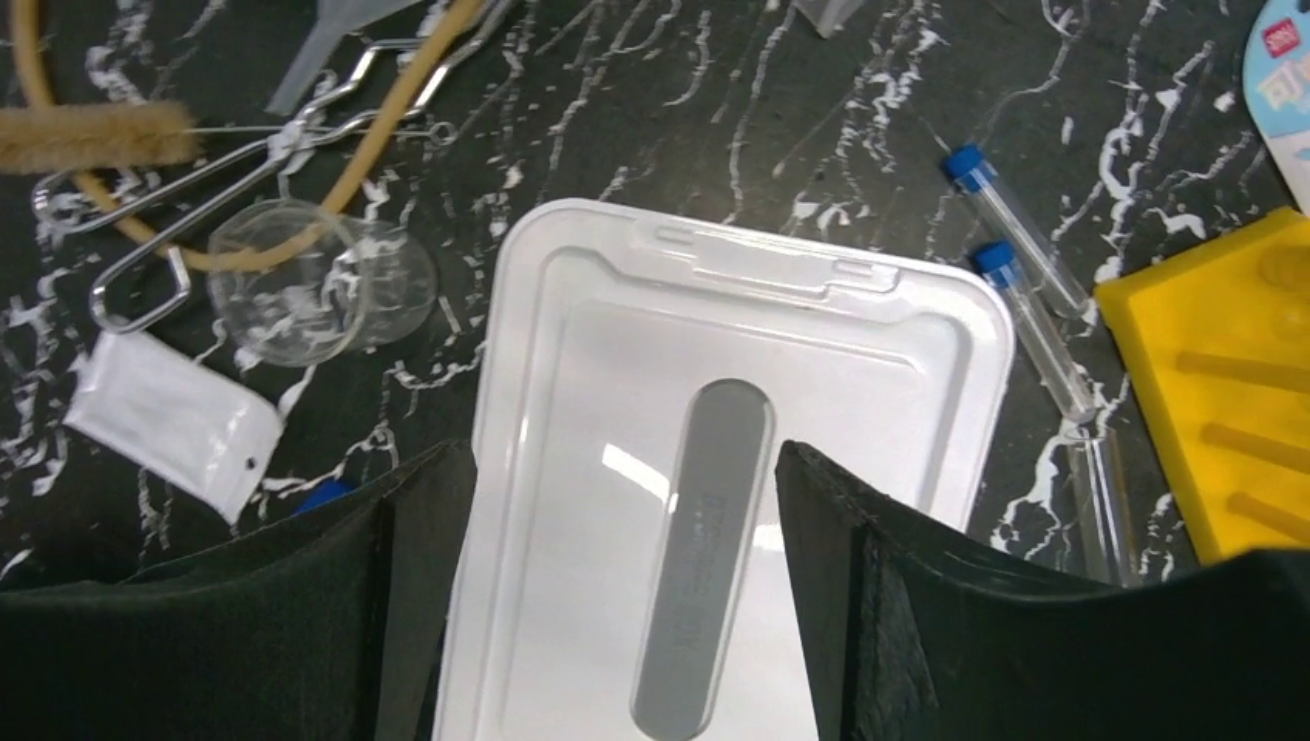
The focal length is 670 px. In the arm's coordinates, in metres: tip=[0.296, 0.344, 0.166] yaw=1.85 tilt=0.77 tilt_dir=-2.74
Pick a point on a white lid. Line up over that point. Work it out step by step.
White lid: at (697, 340)
Going straight down, the gripper lands at: (670, 383)
Gap right in the picture ≈ 0.011 m
Gap up in the picture ≈ 0.019 m
Picture right, in the arm's axes = (cos(yaw), sin(yaw)) = (cos(1.85), sin(1.85)) = (-0.276, 0.961)
Picture up, in the arm's axes = (-sin(yaw), cos(yaw)) = (-0.961, -0.276)
Move = gap right × picture right + gap up × picture up = 0.011 × (-0.276, 0.961) + 0.019 × (-0.961, -0.276) = (-0.021, 0.005) m
Goal = tip + move = (0.296, 0.344) + (-0.021, 0.005) = (0.275, 0.349) m
Length of the move = √((-0.021)² + 0.005²) = 0.022 m
Lined up before moving (within 0.02 m)? 0.022 ≥ 0.02, so no
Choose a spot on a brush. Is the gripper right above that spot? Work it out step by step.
Brush: at (107, 135)
Going straight down, the gripper lands at: (670, 383)
Gap right in the picture ≈ -0.236 m
Gap up in the picture ≈ 0.105 m
Picture right, in the arm's axes = (cos(yaw), sin(yaw)) = (cos(1.85), sin(1.85)) = (-0.276, 0.961)
Picture up, in the arm's axes = (-sin(yaw), cos(yaw)) = (-0.961, -0.276)
Move = gap right × picture right + gap up × picture up = -0.236 × (-0.276, 0.961) + 0.105 × (-0.961, -0.276) = (-0.036, -0.256) m
Goal = tip + move = (0.296, 0.344) + (-0.036, -0.256) = (0.260, 0.088) m
Length of the move = √((-0.036)² + (-0.256)²) = 0.259 m
Lined up (within 0.02 m)? 0.259 ≥ 0.02, so no
